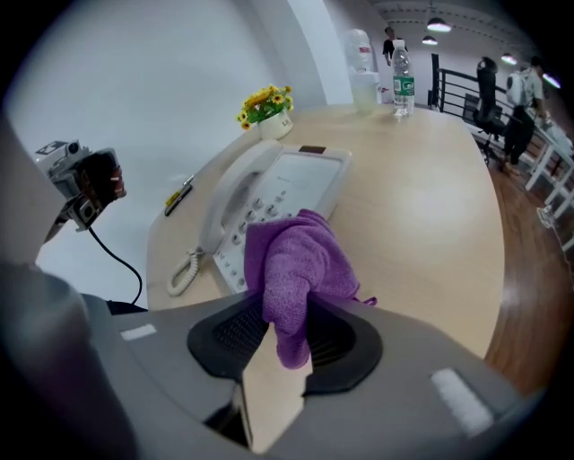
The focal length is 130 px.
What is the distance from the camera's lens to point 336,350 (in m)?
0.055

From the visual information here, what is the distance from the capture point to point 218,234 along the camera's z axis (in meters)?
0.178

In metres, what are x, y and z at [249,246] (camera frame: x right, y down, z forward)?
(-0.033, 0.016, 0.114)

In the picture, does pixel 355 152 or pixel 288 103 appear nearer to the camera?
pixel 355 152

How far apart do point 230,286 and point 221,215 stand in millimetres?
93

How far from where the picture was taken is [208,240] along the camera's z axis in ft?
0.577

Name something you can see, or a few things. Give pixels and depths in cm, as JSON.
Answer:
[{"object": "purple cloth", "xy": [296, 260], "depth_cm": 9.6}, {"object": "handset", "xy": [234, 185], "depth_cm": 16.9}]

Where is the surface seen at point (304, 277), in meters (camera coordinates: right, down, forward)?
(0.011, 0.034, 0.090)

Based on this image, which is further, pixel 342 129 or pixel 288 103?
pixel 288 103

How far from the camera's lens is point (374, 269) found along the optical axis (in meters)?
0.120

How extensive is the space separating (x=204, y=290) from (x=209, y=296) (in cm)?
1.7

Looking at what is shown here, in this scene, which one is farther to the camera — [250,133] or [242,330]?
[250,133]

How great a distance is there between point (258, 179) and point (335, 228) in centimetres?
12.8

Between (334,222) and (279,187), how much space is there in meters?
0.083

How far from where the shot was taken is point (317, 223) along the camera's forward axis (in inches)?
4.40

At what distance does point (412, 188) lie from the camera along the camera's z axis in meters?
0.148

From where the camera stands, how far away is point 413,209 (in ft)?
0.435

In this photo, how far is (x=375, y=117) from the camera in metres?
0.298
